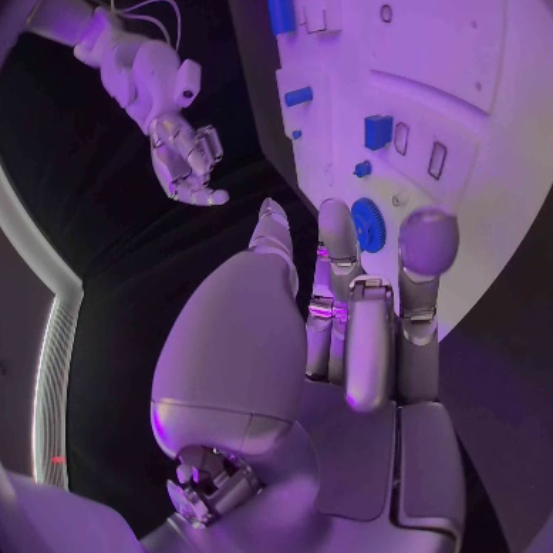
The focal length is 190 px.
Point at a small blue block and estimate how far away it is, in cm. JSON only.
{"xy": [378, 128], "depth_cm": 13.7}
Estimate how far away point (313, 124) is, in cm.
24.8
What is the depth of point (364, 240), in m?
0.239
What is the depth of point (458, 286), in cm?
15.0
